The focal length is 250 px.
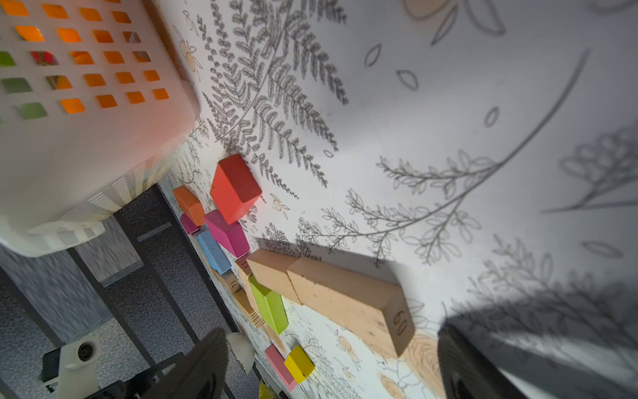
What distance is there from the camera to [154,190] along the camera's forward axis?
61.3cm

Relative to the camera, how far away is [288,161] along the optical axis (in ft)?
0.420

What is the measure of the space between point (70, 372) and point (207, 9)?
1.388ft

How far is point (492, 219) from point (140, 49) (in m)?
0.199

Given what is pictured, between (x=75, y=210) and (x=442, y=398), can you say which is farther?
(x=75, y=210)

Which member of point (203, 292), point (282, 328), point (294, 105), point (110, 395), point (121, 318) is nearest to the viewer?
point (294, 105)

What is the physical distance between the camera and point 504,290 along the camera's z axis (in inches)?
2.77

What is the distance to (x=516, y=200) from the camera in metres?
0.058

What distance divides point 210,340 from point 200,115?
0.513ft

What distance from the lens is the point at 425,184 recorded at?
0.247ft

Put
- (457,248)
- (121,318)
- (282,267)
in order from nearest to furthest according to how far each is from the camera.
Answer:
(457,248) < (282,267) < (121,318)

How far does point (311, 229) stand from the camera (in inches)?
5.54

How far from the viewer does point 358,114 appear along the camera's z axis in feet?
0.271

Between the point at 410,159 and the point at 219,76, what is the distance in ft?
0.393

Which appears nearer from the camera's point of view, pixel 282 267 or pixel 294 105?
pixel 294 105

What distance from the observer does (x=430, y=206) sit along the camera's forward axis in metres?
0.077

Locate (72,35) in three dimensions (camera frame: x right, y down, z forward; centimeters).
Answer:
(-12.4, -7.7, 13.1)

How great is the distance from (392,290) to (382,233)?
0.082 ft

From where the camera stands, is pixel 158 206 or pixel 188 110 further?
pixel 158 206

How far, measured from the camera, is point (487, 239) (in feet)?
0.222

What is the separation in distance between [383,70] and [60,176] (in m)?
0.155

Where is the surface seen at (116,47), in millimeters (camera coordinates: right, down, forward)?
(-113, -79, 145)

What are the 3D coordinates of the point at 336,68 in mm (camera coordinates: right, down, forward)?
(6, -40, 81)
